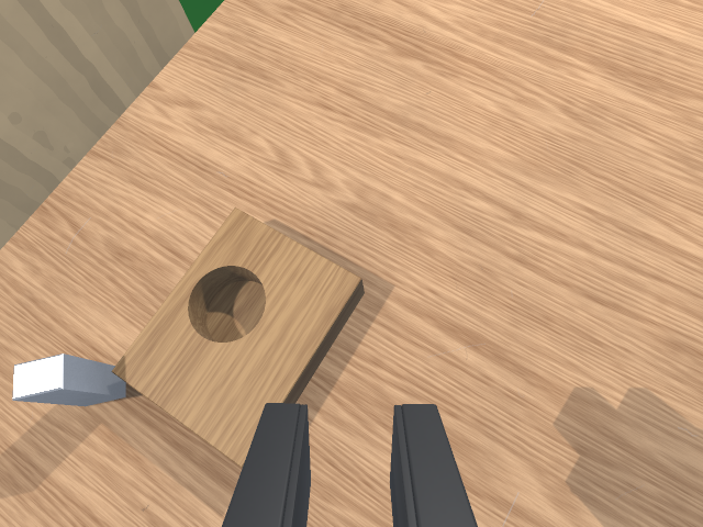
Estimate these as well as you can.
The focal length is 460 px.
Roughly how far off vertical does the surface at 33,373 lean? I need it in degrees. 90
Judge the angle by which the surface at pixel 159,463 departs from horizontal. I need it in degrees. 0
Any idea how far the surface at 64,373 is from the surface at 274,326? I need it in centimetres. 9
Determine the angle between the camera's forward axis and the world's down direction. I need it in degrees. 21
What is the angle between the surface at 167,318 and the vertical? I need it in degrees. 90
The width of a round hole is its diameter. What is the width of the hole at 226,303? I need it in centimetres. 4
